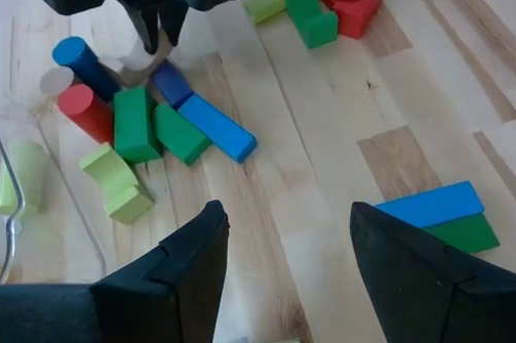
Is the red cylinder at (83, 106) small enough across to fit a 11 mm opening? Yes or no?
no
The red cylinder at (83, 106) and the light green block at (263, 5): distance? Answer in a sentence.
The vector from the red cylinder at (83, 106) to the light green block at (263, 5) has a length of 202 mm.
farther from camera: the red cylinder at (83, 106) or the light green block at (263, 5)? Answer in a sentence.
Looking at the red cylinder at (83, 106) and the light green block at (263, 5), the one further back is the light green block.
